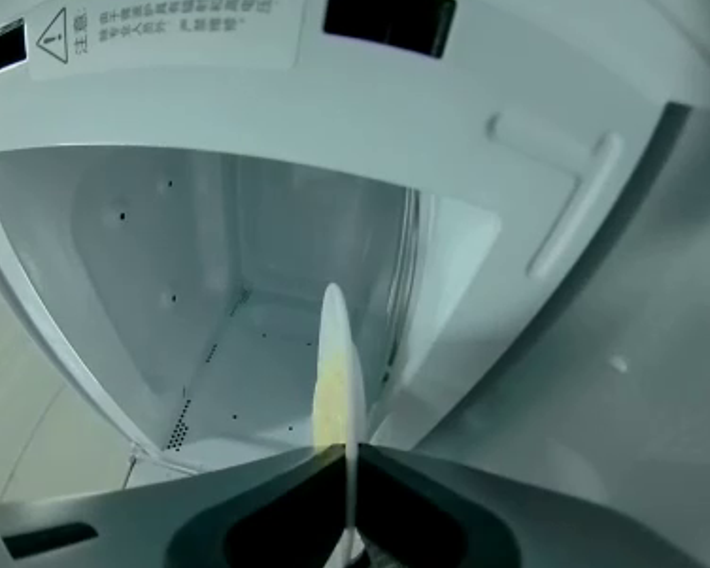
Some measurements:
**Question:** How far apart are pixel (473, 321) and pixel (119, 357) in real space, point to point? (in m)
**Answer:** 0.212

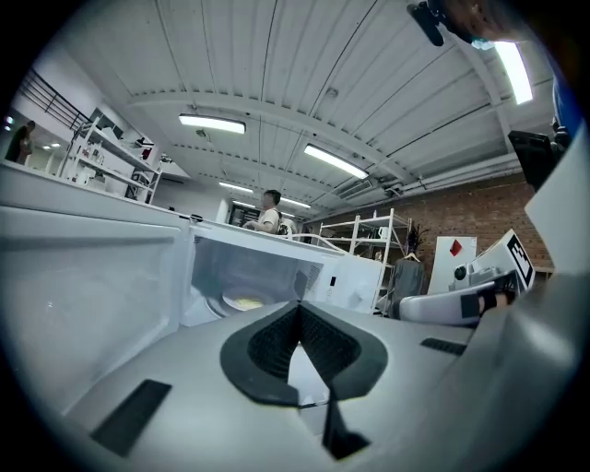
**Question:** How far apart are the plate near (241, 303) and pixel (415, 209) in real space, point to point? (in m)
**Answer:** 3.164

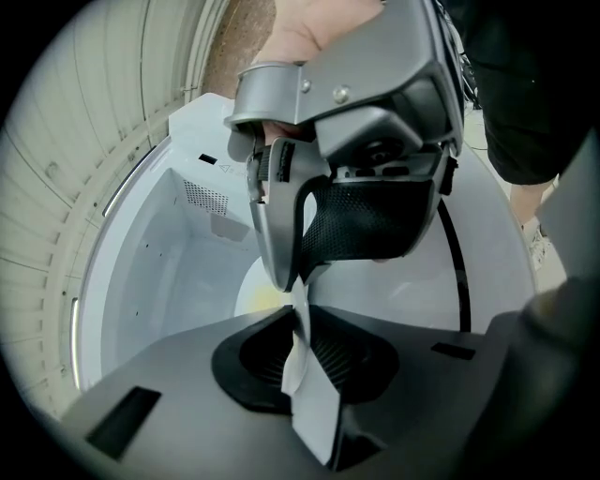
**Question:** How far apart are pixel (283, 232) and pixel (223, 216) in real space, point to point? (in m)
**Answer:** 0.164

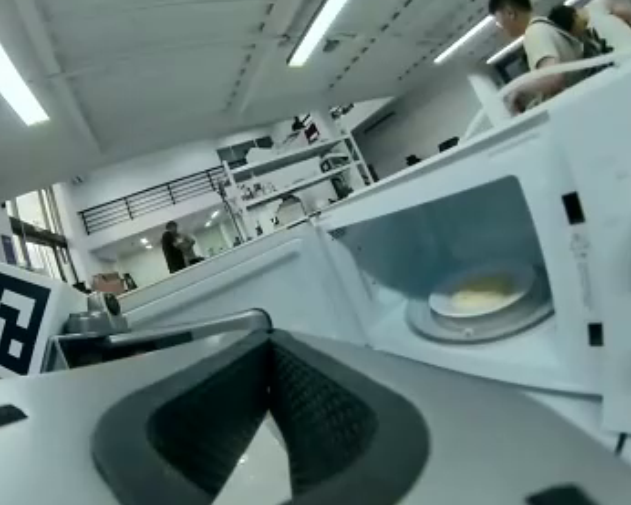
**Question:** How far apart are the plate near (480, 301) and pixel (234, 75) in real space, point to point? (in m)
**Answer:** 3.364

